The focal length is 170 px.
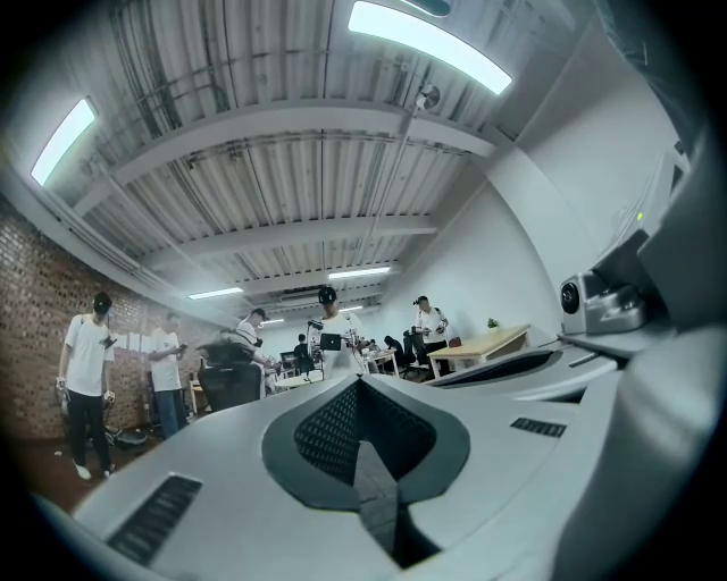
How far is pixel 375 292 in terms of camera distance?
4.99m

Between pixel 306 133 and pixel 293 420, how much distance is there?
6.642ft

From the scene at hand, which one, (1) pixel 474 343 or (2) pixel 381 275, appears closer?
(1) pixel 474 343

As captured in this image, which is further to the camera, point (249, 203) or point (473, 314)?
point (473, 314)

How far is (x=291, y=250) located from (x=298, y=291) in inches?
69.88

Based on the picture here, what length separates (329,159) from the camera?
5.381 ft

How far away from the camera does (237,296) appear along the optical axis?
364.1 centimetres

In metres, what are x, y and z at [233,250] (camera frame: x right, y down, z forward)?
(-1.821, -0.520, 2.124)

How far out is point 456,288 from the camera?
275.0cm

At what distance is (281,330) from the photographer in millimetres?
4660

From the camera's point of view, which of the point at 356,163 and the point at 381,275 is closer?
the point at 356,163

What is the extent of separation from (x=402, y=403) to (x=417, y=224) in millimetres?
3130

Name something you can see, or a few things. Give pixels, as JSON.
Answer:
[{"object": "red brick wall", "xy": [35, 330]}]

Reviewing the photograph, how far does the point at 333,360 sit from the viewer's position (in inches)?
51.10

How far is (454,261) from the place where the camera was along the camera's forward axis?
2.69 meters

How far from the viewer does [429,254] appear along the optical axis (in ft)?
10.76

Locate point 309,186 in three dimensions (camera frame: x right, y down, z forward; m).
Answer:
(-0.624, -1.250, 1.924)

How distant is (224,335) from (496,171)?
312.7cm
